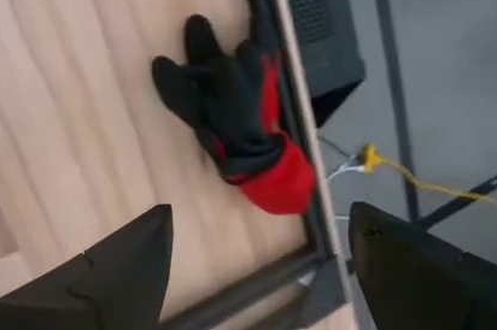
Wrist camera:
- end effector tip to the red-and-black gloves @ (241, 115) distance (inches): 8
